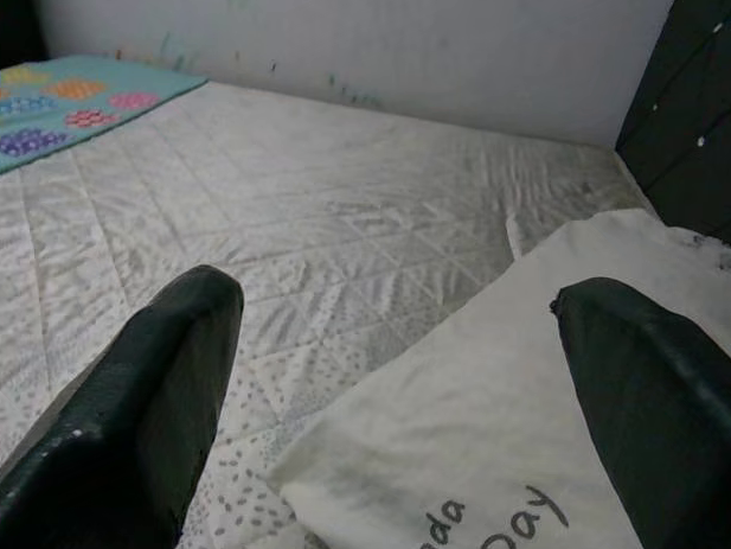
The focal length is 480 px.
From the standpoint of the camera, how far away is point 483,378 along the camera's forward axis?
40.3cm

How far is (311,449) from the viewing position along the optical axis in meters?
0.423

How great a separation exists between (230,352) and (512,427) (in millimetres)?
320

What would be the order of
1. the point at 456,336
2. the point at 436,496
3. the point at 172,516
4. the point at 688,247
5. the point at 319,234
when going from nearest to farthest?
the point at 172,516, the point at 436,496, the point at 456,336, the point at 688,247, the point at 319,234

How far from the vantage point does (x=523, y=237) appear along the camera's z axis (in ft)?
2.897

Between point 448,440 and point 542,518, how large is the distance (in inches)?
3.16

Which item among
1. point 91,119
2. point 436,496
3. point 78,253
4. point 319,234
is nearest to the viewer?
point 436,496

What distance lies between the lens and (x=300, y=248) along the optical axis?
77.2cm

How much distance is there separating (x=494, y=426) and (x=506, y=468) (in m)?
0.032

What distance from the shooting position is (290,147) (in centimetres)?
110.8

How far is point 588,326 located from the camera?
3.64 inches

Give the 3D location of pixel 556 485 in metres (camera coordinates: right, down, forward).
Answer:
(0.131, 0.145, 0.334)

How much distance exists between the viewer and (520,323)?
0.457 meters

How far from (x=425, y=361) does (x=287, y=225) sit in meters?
0.461

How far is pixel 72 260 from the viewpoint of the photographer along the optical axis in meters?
0.687

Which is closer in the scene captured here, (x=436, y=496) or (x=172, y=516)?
(x=172, y=516)

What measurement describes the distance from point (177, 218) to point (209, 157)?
26.3 cm

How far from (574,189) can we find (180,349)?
1.139m

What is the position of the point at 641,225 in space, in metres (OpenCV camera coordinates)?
(0.379, -0.067, 0.668)

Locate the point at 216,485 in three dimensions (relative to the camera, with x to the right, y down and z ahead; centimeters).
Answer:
(-13.5, 19.0, 43.8)

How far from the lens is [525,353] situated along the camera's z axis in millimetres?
418

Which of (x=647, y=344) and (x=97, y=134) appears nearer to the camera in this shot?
(x=647, y=344)

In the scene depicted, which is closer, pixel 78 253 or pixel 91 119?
pixel 78 253
